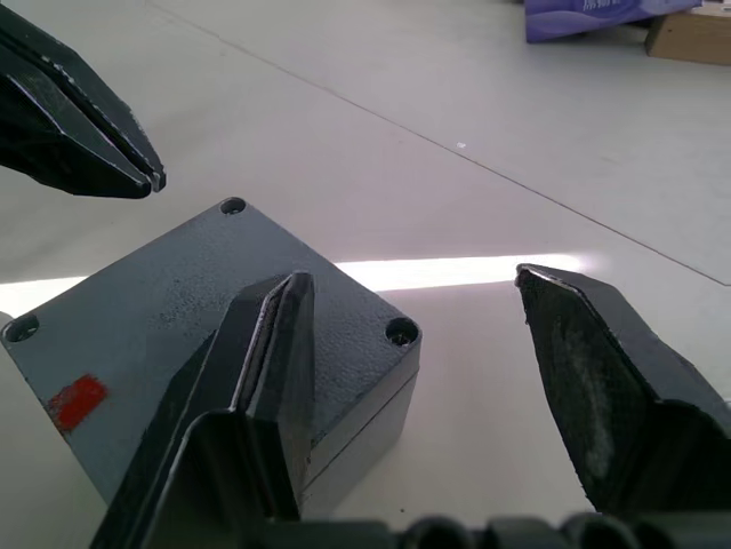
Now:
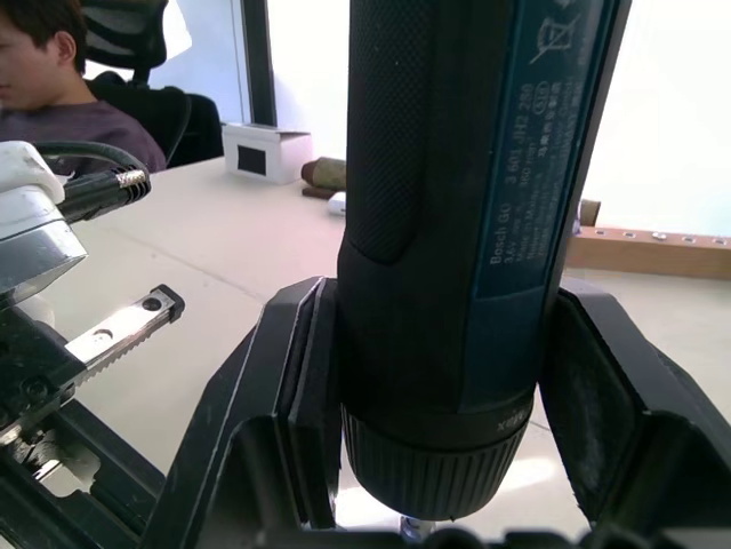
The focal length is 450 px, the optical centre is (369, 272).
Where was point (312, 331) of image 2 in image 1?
on the gripper
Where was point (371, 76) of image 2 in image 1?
out of view
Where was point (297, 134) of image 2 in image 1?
out of view
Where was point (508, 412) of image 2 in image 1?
on the gripper
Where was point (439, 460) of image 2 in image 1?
moved
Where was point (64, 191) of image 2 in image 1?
out of view
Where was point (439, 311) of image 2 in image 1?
out of view
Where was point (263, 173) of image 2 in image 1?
out of view
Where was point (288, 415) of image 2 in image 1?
on the gripper
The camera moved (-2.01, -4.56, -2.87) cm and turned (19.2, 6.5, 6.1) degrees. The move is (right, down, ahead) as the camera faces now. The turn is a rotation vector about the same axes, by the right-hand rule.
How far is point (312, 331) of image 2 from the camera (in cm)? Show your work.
In image 1: it moves with the camera, so can't triangulate
Depth by eye ≈ 7.0 cm
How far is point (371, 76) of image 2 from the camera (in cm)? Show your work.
In image 1: out of view, so can't triangulate
Depth by eye ≈ 5.9 cm
